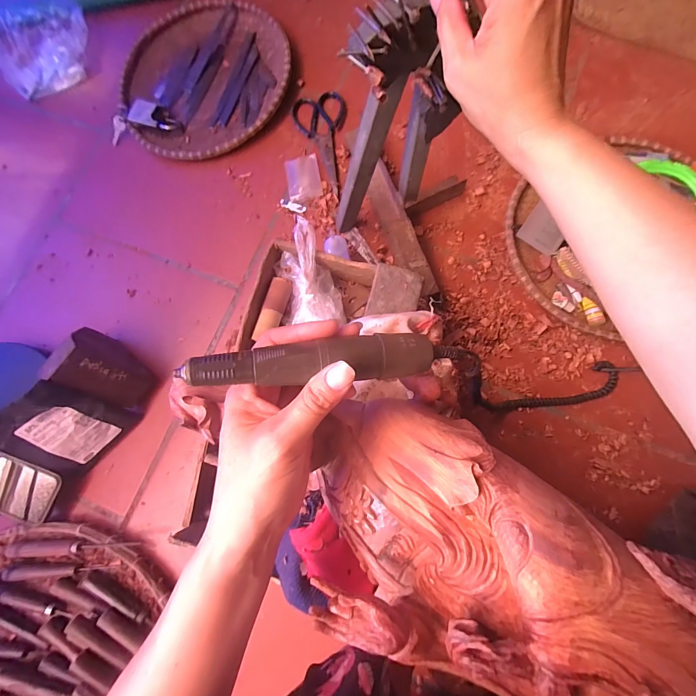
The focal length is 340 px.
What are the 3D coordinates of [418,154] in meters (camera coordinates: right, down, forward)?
(0.092, -0.247, 0.430)

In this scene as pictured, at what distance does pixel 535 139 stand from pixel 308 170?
477 millimetres

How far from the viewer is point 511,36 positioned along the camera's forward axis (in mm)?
184

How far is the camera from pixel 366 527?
0.776ft

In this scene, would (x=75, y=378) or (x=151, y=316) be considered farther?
(x=151, y=316)

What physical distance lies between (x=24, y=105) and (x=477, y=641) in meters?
1.09

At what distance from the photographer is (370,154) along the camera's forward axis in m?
0.41

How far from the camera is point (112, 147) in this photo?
0.66 meters

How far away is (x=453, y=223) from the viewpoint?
56.0 centimetres

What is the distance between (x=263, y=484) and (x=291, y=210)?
53.0cm

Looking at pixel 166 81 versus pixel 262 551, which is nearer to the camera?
pixel 262 551

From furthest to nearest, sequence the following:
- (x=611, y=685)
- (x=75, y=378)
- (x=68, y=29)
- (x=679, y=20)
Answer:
(x=68, y=29)
(x=679, y=20)
(x=75, y=378)
(x=611, y=685)

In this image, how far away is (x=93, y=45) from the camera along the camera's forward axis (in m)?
0.70

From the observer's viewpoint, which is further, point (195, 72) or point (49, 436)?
point (195, 72)

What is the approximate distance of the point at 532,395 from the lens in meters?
0.49

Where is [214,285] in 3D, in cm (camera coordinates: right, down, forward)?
(-22.7, -10.6, 59.0)

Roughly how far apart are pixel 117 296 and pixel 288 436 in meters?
0.58

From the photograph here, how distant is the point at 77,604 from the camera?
494 millimetres

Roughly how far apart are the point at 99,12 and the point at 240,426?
38.26 inches

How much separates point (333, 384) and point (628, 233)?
175 mm

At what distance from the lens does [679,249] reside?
15.5cm

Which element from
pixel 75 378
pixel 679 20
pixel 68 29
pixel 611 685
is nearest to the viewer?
pixel 611 685

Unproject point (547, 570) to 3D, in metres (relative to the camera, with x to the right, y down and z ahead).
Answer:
(0.114, 0.126, 0.185)
